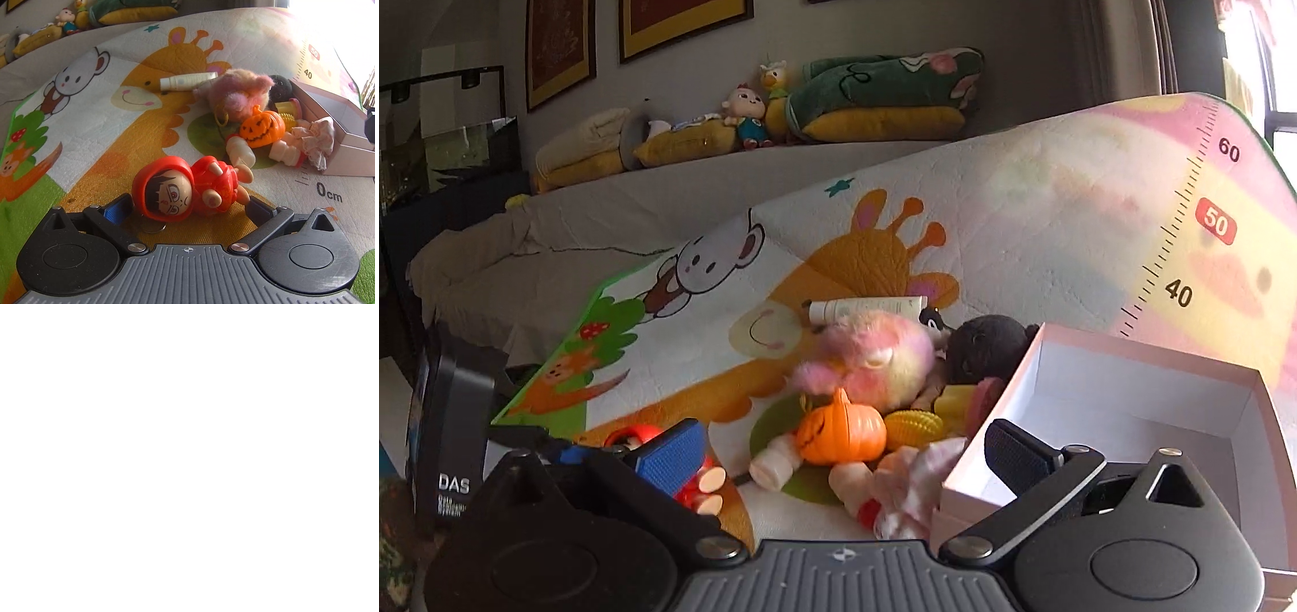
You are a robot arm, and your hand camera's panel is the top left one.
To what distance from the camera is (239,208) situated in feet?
0.492

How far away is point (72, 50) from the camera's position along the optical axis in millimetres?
714

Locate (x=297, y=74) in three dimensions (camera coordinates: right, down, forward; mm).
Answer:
(291, -215, 365)

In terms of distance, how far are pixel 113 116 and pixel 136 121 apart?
57mm

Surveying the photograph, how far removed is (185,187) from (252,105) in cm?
14.8

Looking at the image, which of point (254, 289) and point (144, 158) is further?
point (144, 158)

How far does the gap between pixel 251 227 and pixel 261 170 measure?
0.075 meters

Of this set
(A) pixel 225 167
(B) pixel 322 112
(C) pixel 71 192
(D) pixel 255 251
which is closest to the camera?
(D) pixel 255 251

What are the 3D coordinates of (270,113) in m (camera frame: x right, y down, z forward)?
(0.095, -0.048, 0.185)

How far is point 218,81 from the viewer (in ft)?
0.750

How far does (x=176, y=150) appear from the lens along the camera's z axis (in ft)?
0.679

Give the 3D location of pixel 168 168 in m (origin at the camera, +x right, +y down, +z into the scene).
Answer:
(-0.013, 0.009, 0.113)

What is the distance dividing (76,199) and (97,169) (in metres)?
0.044

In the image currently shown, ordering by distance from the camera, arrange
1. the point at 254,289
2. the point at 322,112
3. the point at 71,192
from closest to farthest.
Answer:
the point at 254,289
the point at 71,192
the point at 322,112

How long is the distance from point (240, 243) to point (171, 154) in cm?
14.8

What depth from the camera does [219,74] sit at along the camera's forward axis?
0.365 meters

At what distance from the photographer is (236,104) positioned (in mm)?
194

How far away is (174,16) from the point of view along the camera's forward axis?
74.0 centimetres

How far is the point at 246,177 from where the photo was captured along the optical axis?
149mm

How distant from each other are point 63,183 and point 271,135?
0.240 metres

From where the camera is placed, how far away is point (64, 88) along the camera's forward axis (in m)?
0.373

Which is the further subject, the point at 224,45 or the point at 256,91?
the point at 224,45

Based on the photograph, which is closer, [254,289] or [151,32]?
[254,289]
